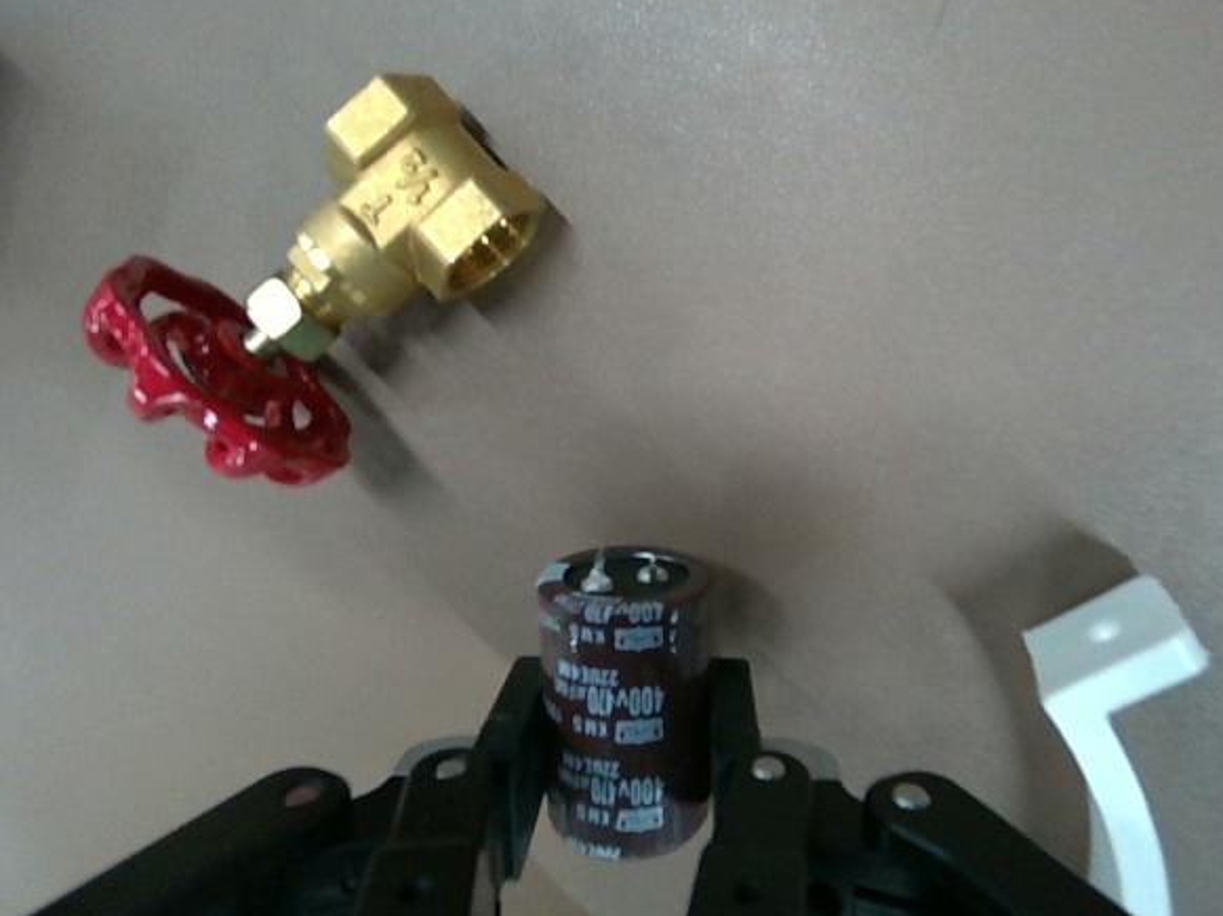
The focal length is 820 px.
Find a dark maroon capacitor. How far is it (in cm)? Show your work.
Location: (624, 607)
Edge pixels: (624, 548), (624, 858)
Span in pixels = 858 − 548 = 310 px
Physical span ≈ 5.2 cm
Distance from the camera = focal length × physical span / span in pixels = 820 × 5.2 / 310 = 13.8 cm
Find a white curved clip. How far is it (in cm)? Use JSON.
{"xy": [1125, 647], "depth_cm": 13.0}
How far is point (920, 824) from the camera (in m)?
0.104
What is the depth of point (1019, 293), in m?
0.145
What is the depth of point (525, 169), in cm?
16.1
